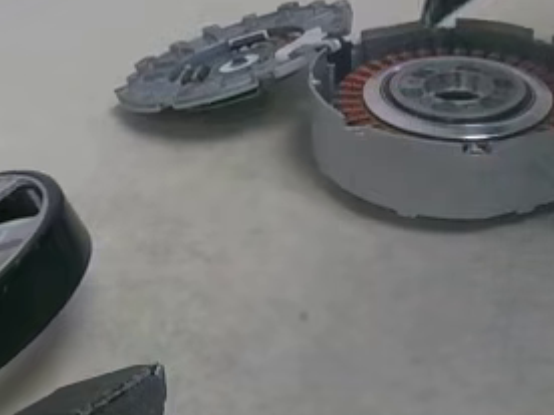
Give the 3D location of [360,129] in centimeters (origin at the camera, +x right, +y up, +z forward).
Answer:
(2.3, 2.1, 22.1)

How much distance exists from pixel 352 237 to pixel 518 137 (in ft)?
0.173

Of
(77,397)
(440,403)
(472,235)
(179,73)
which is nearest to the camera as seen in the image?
(77,397)

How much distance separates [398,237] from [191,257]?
57 millimetres

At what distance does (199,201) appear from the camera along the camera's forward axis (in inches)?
9.58

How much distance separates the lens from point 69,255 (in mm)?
181

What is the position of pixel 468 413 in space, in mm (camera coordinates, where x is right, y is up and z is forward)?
(41, -44, 164)

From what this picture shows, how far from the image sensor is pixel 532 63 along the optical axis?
258mm

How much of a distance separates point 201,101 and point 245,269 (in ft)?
0.259

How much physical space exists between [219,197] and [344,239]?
1.73 inches

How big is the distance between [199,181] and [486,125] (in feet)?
0.290

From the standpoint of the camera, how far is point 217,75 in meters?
0.275

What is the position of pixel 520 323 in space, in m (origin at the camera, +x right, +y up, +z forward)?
(0.059, -0.028, 0.187)

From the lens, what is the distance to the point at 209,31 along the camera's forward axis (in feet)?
1.010

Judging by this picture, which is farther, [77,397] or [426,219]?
[426,219]

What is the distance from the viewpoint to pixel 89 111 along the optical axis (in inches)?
11.77

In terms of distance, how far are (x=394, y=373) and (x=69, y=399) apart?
106 millimetres

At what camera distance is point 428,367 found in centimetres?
17.7

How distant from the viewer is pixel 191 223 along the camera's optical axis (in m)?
0.233

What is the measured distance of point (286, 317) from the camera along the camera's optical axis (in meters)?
0.196

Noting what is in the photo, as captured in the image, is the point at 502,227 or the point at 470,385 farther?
the point at 502,227

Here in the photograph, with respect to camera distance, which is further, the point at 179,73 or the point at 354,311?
the point at 179,73

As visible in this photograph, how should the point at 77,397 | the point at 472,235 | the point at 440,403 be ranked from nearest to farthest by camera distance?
1. the point at 77,397
2. the point at 440,403
3. the point at 472,235
